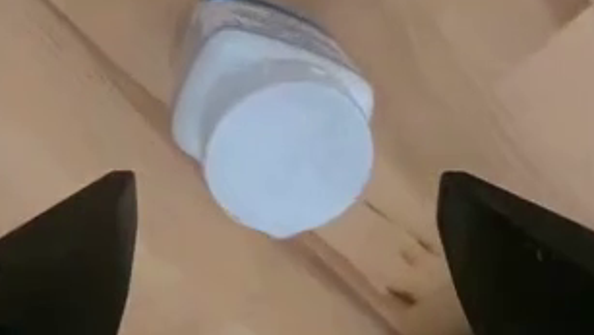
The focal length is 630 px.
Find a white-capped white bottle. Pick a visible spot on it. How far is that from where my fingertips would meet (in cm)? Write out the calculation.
Where the fingertips would meet: at (294, 194), depth ≈ 10.9 cm
White-capped white bottle: at (271, 128), depth ≈ 13.6 cm
Ahead = object depth - fingertip depth = 13.6 - 10.9 = 2.7 cm
Right of the fingertips ≈ -0.2 cm
Down from the fingertips ≈ -0.9 cm
Total distance = sqrt(ahead^2 + right^2 + down^2) = sqrt(2.7^2 + (-0.2)^2 + (-0.9)^2) = 2.9 cm
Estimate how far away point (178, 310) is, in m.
0.257
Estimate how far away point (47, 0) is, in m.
0.208
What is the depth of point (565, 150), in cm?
24.6
